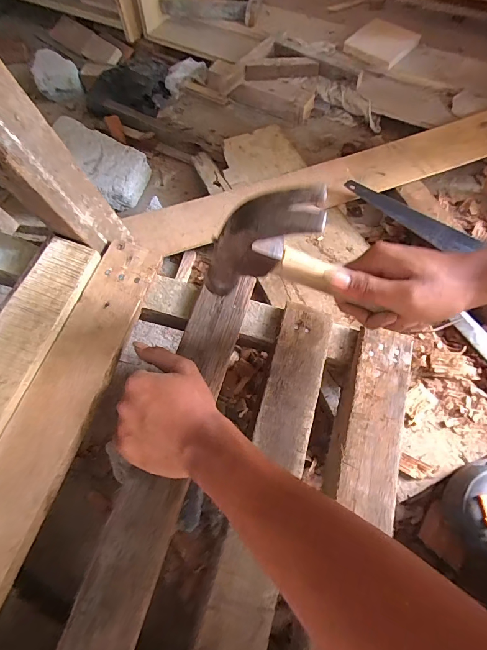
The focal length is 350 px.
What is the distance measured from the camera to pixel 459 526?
1.324 ft

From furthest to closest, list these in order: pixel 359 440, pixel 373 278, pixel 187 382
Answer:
pixel 359 440, pixel 187 382, pixel 373 278

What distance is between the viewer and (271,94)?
72.5cm

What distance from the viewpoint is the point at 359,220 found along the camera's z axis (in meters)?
0.627

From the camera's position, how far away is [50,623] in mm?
350

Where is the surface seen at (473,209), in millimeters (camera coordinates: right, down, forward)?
(406, -205, 625)

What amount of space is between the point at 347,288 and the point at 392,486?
214mm

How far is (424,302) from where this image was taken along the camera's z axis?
268 mm

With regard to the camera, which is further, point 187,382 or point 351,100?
point 351,100

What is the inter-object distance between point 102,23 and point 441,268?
101.2 cm

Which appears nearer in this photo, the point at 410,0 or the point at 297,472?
the point at 297,472

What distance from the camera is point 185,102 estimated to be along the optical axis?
0.778 m

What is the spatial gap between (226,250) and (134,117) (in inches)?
26.13

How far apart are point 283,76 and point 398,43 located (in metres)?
0.234

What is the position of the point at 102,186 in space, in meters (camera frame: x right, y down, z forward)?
(-0.247, -0.243, 0.619)

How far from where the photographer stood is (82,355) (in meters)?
0.344

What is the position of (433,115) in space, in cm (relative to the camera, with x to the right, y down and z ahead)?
(36.2, -39.9, 67.5)

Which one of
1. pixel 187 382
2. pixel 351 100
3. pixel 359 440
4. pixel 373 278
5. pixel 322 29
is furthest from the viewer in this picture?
pixel 322 29

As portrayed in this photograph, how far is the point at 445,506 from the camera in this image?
0.411 metres

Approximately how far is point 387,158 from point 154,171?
439 mm

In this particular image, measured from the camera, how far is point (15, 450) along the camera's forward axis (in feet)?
0.994

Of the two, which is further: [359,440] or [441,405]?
[441,405]

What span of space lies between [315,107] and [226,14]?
0.308 m
